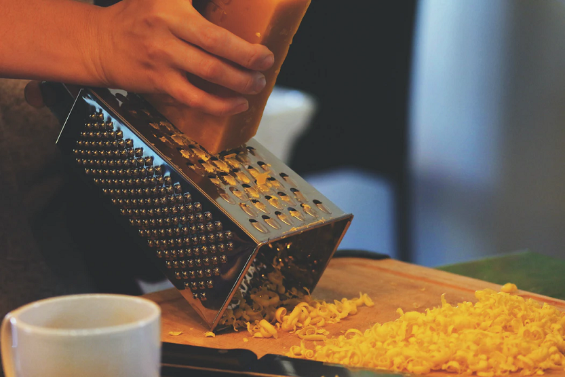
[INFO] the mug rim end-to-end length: 90 millimetres
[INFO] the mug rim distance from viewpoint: 456 millimetres
